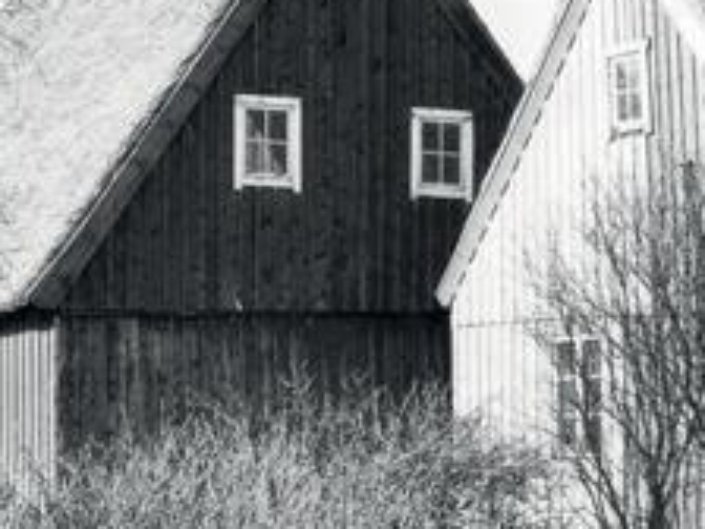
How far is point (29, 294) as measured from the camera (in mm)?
22918

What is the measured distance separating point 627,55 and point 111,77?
20.4ft

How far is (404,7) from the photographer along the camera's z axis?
2643 cm

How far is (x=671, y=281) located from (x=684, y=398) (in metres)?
0.98

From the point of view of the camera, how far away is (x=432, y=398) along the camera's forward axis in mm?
21876

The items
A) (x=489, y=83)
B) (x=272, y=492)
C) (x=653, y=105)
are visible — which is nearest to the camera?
(x=272, y=492)

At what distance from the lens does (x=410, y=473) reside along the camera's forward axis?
15980 mm

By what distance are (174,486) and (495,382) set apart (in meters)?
13.4

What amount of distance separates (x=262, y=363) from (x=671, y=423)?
718 centimetres

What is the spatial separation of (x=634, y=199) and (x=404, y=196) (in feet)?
21.1

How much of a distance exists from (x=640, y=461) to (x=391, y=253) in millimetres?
7623

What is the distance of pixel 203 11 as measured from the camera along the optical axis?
25.2 meters

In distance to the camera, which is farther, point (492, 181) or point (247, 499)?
point (492, 181)

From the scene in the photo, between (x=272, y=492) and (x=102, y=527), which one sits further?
(x=272, y=492)

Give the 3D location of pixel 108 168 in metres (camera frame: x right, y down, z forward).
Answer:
(-2.50, -0.98, 23.89)

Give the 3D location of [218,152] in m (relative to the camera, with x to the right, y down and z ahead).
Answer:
(-1.43, -1.19, 24.82)

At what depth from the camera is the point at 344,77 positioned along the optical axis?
85.0 feet

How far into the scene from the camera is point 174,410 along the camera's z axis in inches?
950

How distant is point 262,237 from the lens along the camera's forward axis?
987 inches

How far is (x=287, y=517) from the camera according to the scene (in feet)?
39.7

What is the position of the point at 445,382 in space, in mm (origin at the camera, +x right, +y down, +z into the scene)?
(1023, 1299, 25857)

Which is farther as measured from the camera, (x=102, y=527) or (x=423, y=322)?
(x=423, y=322)

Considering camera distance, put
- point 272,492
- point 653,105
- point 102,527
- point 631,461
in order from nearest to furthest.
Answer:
point 102,527 < point 272,492 < point 631,461 < point 653,105
